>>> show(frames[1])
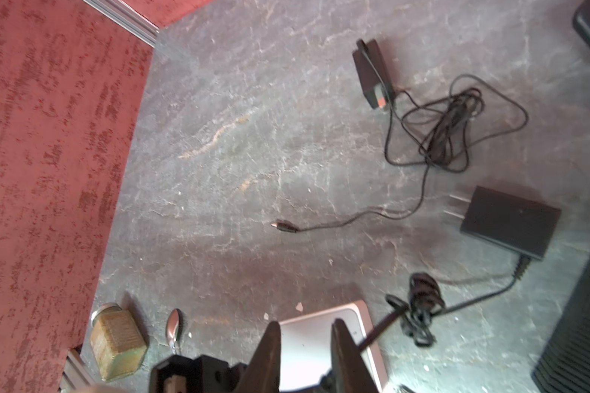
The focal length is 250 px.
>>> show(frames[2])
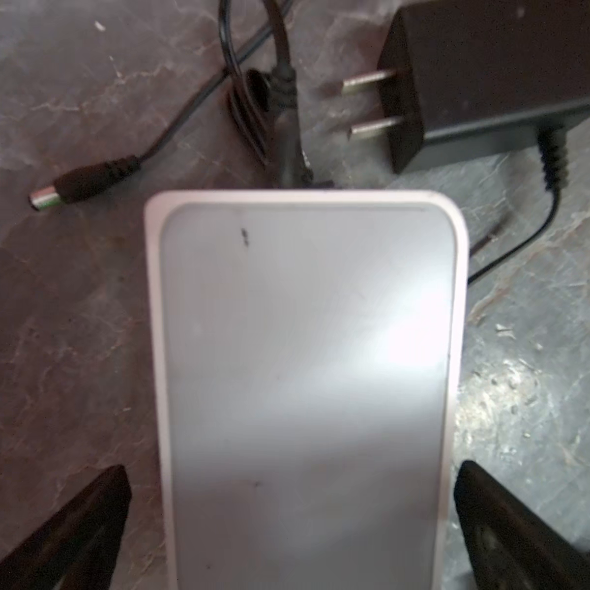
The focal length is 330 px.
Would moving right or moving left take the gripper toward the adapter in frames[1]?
right
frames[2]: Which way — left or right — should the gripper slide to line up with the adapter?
right
